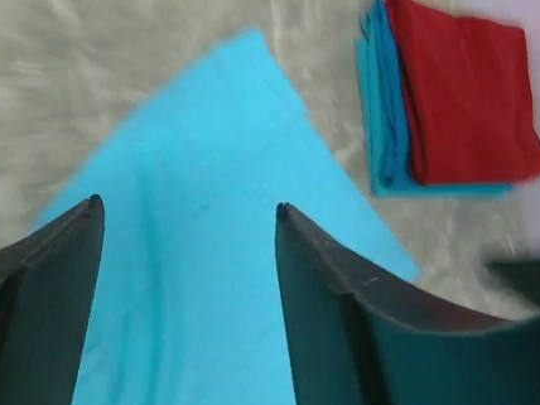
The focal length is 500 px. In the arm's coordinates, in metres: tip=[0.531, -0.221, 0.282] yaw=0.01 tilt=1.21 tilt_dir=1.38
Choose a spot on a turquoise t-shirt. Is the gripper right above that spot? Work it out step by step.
Turquoise t-shirt: pixel (210, 264)
Going straight down, the gripper lands at: (40, 259)
Offset right in the image ≈ 0.142 m
Offset up in the image ≈ 0.003 m
Image right, in the arm's axes = (cos(yaw), sin(yaw)) = (cos(0.01), sin(0.01)) = (1.000, 0.010)
Image up, in the arm's axes = (-sin(yaw), cos(yaw)) = (-0.010, 1.000)
Move = offset right · image right + offset up · image up = 0.142 · (1.000, 0.010) + 0.003 · (-0.010, 1.000) = (0.142, 0.004) m
Target = tip + move = (0.531, -0.221) + (0.142, 0.004) = (0.673, -0.217) m
Distance to move = √(0.142² + 0.004²) = 0.142 m
Lined up (within 0.02 m)? 0.142 ≥ 0.02, so no
